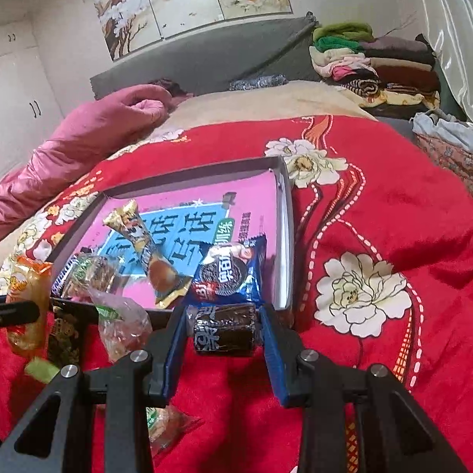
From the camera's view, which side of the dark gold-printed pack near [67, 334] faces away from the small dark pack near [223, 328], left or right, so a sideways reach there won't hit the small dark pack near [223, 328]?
left
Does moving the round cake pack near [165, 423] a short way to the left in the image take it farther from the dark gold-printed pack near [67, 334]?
no
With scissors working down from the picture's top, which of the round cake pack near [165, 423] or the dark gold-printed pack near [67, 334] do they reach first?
the dark gold-printed pack
